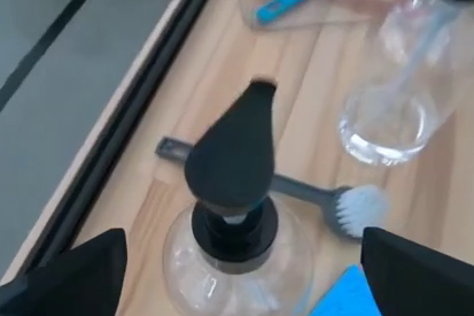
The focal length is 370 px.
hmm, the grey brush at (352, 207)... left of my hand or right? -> I'd say right.
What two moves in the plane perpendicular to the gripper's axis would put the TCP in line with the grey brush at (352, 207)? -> Shift 89mm right and 53mm down.
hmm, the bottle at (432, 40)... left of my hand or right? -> I'd say right.
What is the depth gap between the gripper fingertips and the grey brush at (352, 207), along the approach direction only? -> About 149mm along the axis.
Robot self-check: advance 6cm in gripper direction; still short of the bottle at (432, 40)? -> Yes
